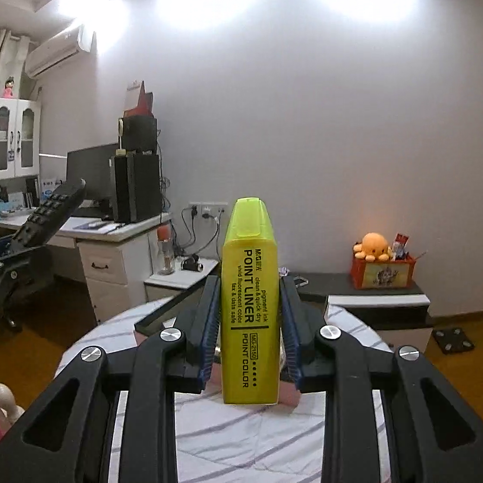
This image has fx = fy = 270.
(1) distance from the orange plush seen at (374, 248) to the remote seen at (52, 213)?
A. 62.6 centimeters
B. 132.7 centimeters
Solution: B.
